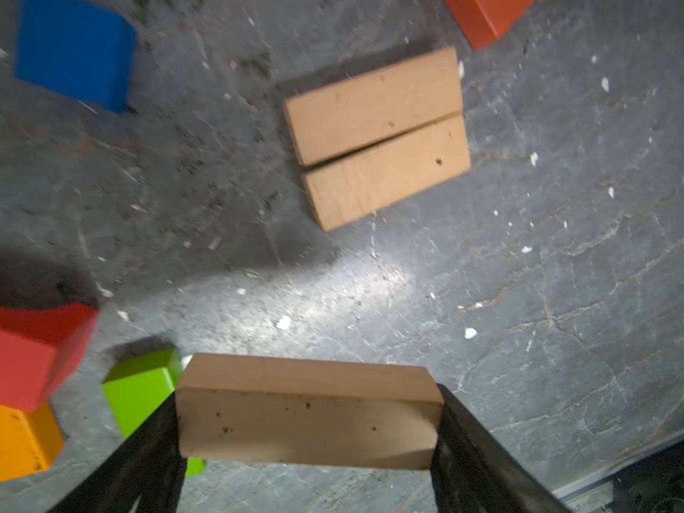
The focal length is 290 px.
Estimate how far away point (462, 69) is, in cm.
13.6
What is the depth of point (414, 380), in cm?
8.5
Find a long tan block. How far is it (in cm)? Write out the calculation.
Location: (271, 410)
Edge pixels: (176, 404), (439, 420)
Span in pixels = sqrt((439 - 176)^2 + (420 - 404)^2) = 263 px
Physical span: about 7.4 cm
Distance = focal length * physical span / span in pixels = 290 * 7.4 / 263 = 8.2 cm
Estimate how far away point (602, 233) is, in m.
0.172
